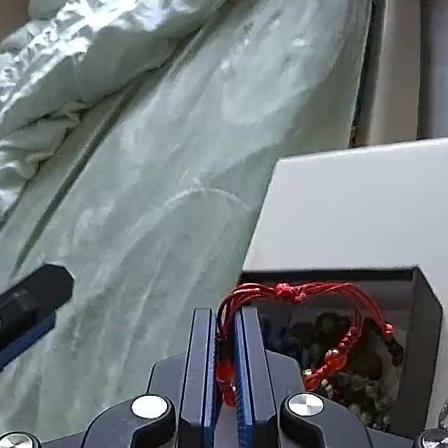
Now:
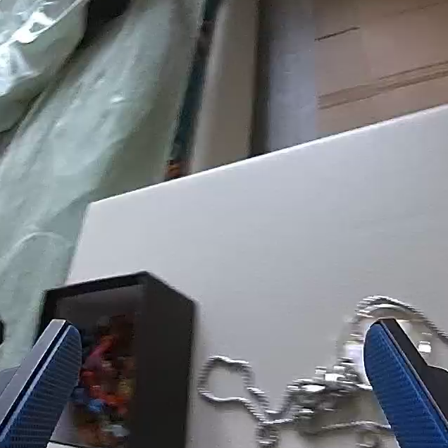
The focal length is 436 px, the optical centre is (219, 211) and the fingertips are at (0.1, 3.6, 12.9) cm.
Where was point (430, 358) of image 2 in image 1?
out of view
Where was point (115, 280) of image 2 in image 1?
[379, 271]
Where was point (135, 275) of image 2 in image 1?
[405, 270]
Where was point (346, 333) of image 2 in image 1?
out of view
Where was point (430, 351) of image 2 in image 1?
out of view
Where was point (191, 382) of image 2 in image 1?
[432, 413]
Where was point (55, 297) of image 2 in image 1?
[260, 279]
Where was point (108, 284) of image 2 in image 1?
[365, 275]
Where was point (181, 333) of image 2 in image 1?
[432, 349]
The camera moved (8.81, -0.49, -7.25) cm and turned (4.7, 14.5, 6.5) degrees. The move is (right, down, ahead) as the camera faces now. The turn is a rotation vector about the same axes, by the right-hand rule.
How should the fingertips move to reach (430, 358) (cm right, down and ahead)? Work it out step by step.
In image 1: out of view, so can't triangulate
Estimated depth ≈ 20.0 cm
Right of the camera ≈ 11.1 cm
Down from the camera ≈ 7.7 cm
Offset = (right, down, depth) - fingertips = (11.1, 7.7, 20.0) - (0.1, 3.6, 12.9) = (11.0, 4.1, 7.1) cm
Would closing now pinch that exact spot? no
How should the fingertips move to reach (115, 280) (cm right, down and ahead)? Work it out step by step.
In image 1: (379, 271)
Lens distortion: noticeable, but triangulation still works here
Without the rotation = (379, 271) rotated by (-4.7, -14.5, -6.5) degrees = (271, 292)
Disparity in x = 271 - 115 = 156 px
Pixels from centre = 271 - 219 = 52 px
Depth = (focal length * move right - pixels from centre * move ahead) / disparity = (436 * 8.81 - 52 * (-7.25)) / 156 = (3841.16 - (-377)) / 156 = 4218.16 / 156 = 27.0 cm
Right of the camera ≈ -6.6 cm
Down from the camera ≈ 4.4 cm
Offset = (right, down, depth) - fingertips = (-6.6, 4.4, 27.0) - (0.1, 3.6, 12.9) = (-6.7, 0.8, 14.1) cm
Would closing now pinch that exact spot? no
